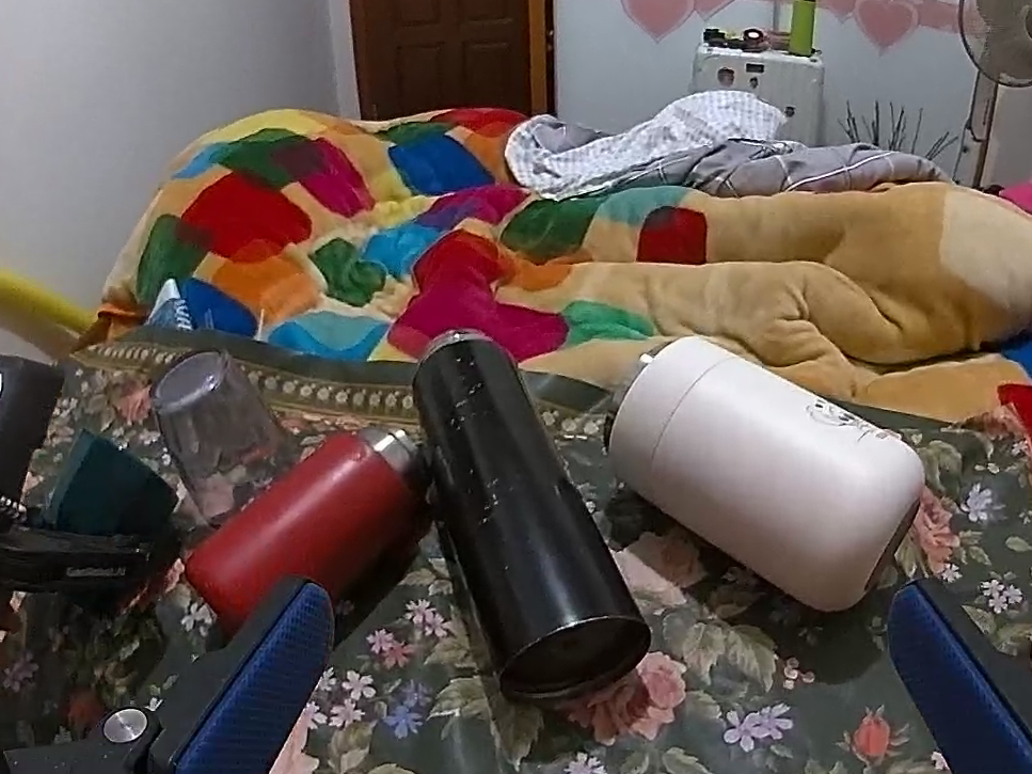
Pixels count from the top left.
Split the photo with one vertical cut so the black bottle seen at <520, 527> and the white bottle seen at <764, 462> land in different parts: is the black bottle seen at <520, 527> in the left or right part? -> left
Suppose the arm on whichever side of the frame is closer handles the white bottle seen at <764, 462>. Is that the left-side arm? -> no
